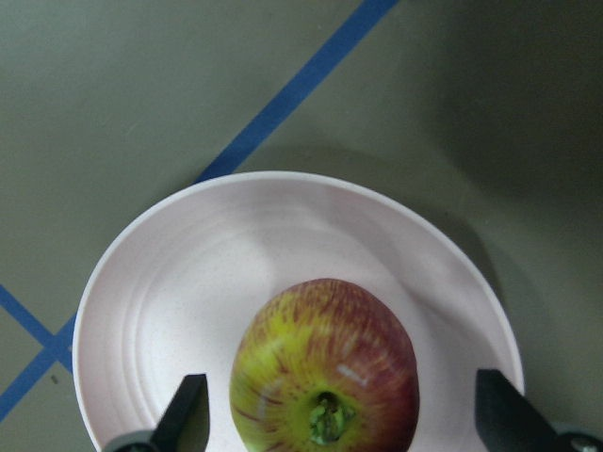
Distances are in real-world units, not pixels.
From pixel (467,180) to pixel (162,170) it is 5.4 inches.
Relative to the camera, pixel (347,141) sits at a depth of 7.4 inches.
The distance from the camera to pixel (406,223) is 6.8 inches.
The distance from the camera to pixel (431,256) is 7.0 inches.
Pixel (162,170) sits 8.0 inches from the camera.
